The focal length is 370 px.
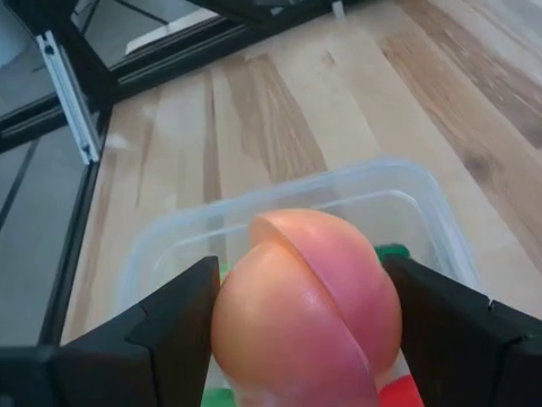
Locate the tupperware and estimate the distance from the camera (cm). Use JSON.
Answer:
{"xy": [356, 199], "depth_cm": 19.3}

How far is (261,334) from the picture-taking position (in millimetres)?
77

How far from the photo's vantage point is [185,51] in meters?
0.467

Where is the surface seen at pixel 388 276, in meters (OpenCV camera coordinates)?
(0.030, 0.018, 0.092)

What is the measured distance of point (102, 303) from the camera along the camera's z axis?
0.285 meters

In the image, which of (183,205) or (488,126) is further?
(183,205)

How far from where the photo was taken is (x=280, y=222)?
0.089m

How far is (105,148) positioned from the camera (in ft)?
1.400

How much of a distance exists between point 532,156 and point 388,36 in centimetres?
19.8

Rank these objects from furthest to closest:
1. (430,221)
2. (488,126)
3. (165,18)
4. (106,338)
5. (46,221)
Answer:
(165,18), (46,221), (488,126), (430,221), (106,338)

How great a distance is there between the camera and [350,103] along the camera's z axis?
330mm

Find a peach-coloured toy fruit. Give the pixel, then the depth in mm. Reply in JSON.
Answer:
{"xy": [307, 305], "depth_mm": 76}

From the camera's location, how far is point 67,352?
0.129ft

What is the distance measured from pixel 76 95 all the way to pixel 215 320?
0.422 metres

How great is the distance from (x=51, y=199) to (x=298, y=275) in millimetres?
405

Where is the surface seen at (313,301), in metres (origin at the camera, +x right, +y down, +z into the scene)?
(0.009, 0.020, 0.076)

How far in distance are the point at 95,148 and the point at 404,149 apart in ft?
1.094

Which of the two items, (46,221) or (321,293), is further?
(46,221)

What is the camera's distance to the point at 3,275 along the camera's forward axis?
5.361 feet
